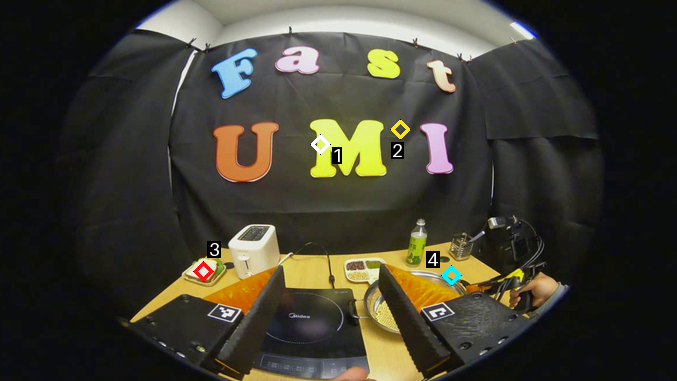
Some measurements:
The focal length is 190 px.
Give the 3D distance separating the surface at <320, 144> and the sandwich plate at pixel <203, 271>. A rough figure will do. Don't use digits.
Seven hundred forty-four millimetres.
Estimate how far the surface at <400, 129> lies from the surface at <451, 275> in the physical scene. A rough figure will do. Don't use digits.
Seven hundred sixty-six millimetres.
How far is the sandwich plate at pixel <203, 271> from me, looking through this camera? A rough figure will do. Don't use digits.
Four hundred thirty-two millimetres.
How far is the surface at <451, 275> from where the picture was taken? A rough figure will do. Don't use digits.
Five hundred fourteen millimetres.
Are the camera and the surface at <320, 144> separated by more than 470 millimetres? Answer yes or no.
Yes.
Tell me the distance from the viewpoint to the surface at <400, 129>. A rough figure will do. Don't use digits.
Eight hundred thirty-four millimetres.
